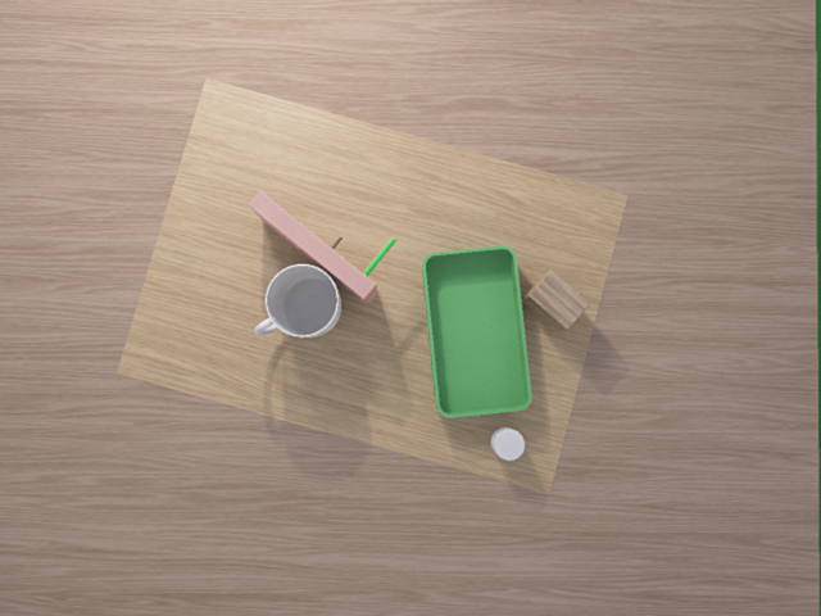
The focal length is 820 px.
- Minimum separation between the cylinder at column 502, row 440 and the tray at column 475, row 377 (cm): 2cm
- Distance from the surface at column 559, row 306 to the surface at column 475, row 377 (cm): 16cm
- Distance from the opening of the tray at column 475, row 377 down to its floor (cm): 4cm
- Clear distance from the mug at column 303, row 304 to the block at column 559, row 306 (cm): 25cm
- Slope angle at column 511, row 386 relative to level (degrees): 0°
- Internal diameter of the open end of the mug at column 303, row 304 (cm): 9cm
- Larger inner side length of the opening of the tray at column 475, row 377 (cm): 22cm
